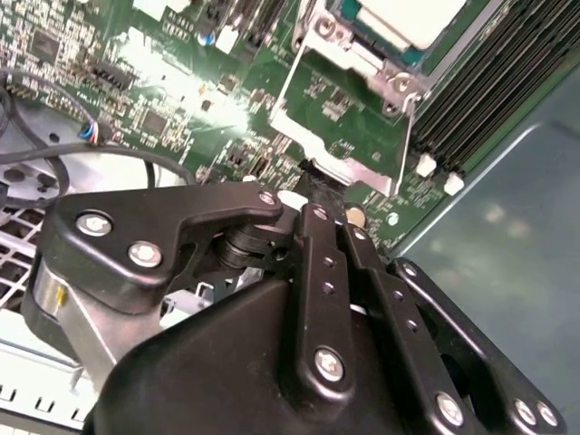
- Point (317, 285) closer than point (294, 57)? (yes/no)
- yes
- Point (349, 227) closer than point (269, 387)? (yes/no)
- no
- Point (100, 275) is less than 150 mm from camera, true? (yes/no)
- yes
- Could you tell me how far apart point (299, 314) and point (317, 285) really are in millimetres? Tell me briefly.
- ~12 mm
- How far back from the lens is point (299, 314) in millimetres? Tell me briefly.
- Estimated at 72 mm.
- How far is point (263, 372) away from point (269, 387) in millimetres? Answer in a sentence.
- I'd say 3 mm.
